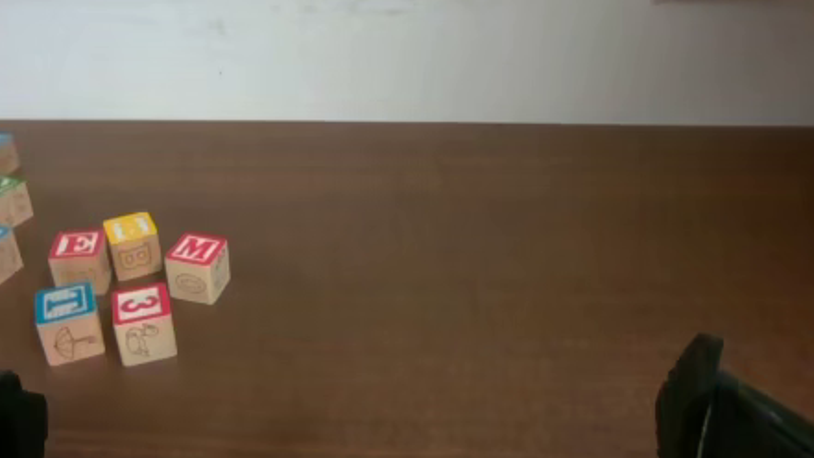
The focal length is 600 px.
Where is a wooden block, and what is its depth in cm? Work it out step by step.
Pixel: (200, 255)
Edge pixels: (198, 235), (198, 301)
Apparent span = 301 - 235 = 66 px
True span ~ 4.1 cm
Distance from the camera = focal length * true span / apparent span = 600 * 4.1 / 66 = 37.3 cm
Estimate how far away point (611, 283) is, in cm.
39.7
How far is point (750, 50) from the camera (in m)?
0.591
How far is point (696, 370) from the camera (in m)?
0.087
